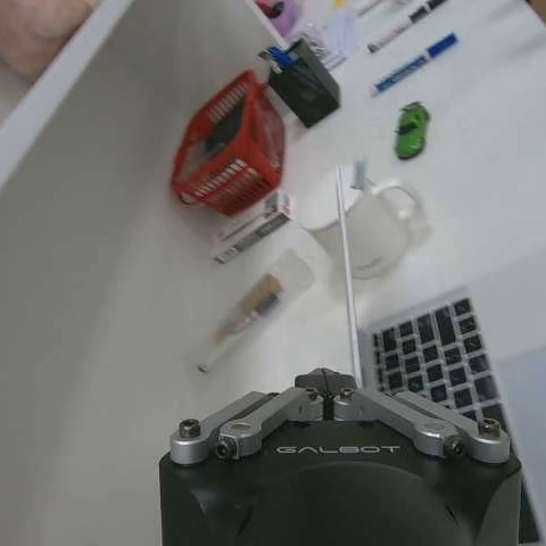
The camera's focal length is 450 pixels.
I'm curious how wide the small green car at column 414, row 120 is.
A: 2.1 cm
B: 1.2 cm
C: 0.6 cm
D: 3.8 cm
D: 3.8 cm
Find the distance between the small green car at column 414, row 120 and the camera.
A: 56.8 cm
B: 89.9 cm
A: 56.8 cm
